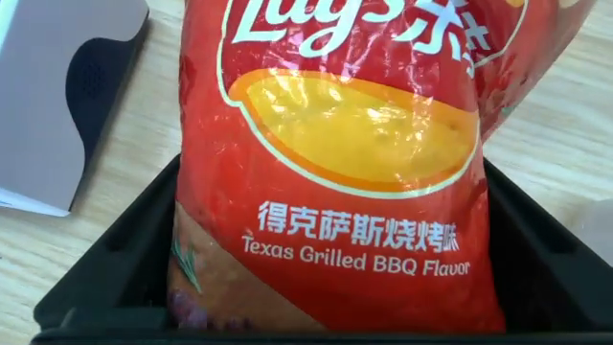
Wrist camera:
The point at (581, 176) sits 15.6 centimetres from the camera.
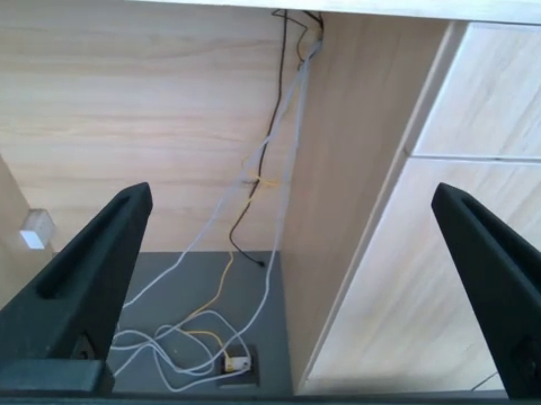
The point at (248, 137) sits 90.9 centimetres from the camera.
